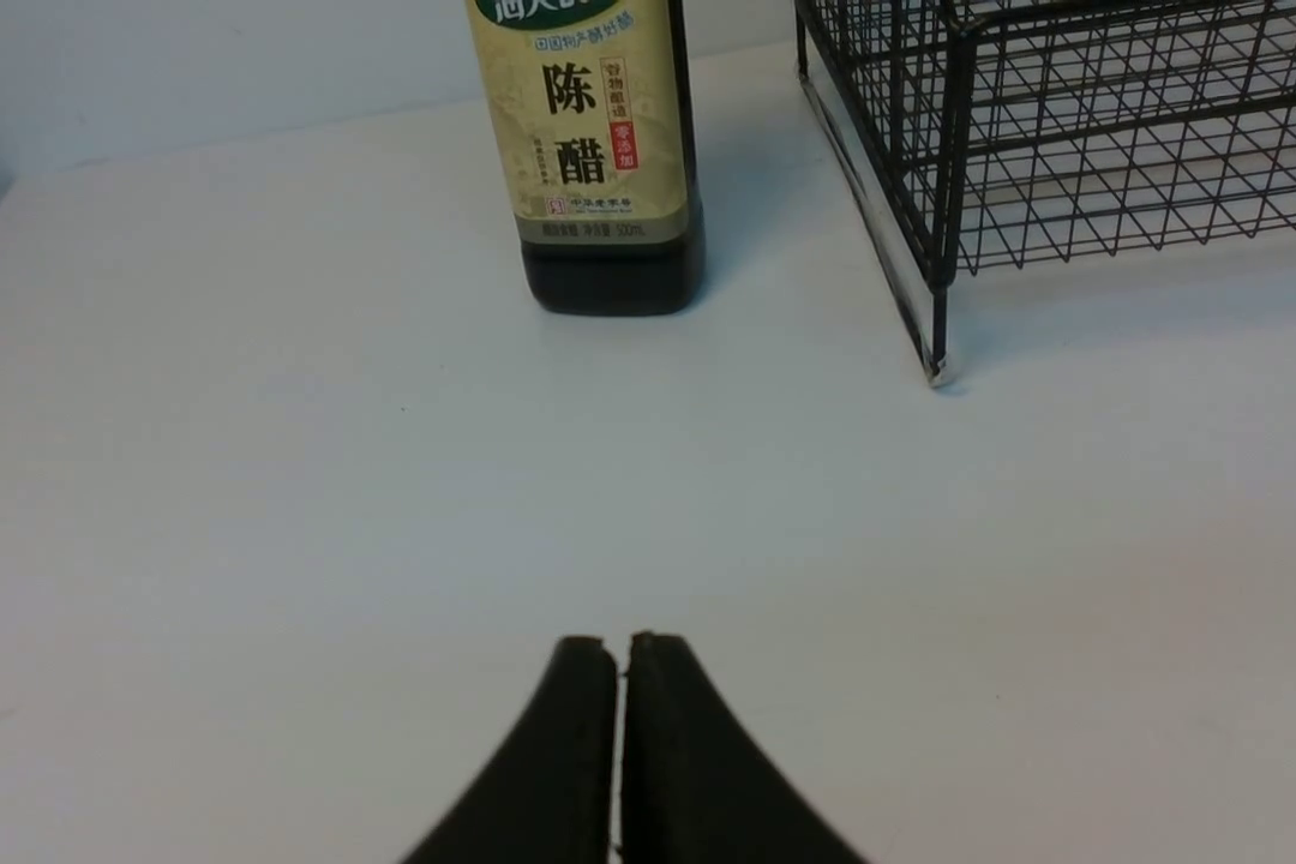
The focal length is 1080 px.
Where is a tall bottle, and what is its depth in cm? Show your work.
Position in the image: (606, 183)
Opposite edges: (500, 163), (694, 144)
Span in the image = √((694 - 500)² + (163 - 144)²) = 195 px
Physical span ≈ 6.1 cm
Depth = focal length · physical span / span in the image = 1080 · 6.1 / 195 = 33.8 cm
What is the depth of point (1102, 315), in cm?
34.5
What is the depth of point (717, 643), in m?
0.277
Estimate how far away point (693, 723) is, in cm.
9.4
